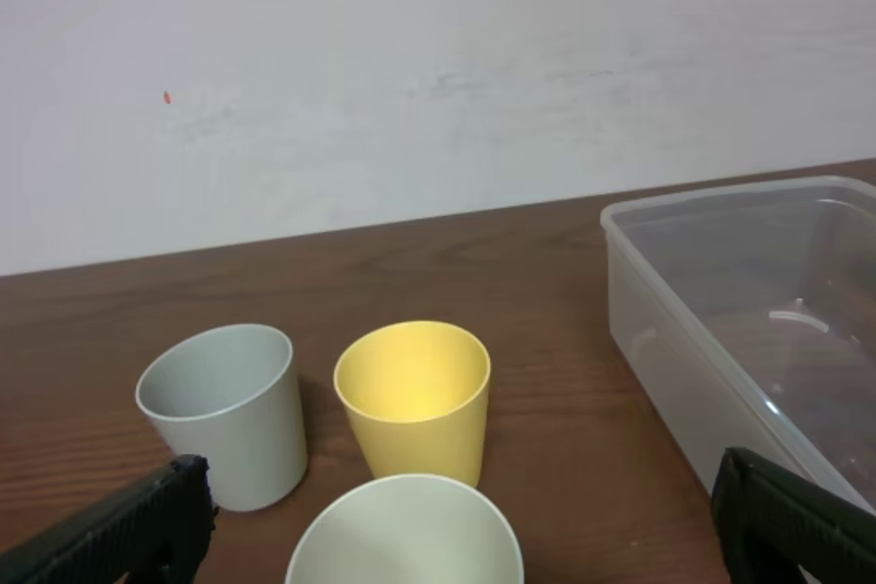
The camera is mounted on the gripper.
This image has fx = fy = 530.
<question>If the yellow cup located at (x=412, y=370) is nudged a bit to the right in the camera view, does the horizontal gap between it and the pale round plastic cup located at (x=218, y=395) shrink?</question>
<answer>No</answer>
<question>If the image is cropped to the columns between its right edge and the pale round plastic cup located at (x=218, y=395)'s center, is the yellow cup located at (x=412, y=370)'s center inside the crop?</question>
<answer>Yes</answer>
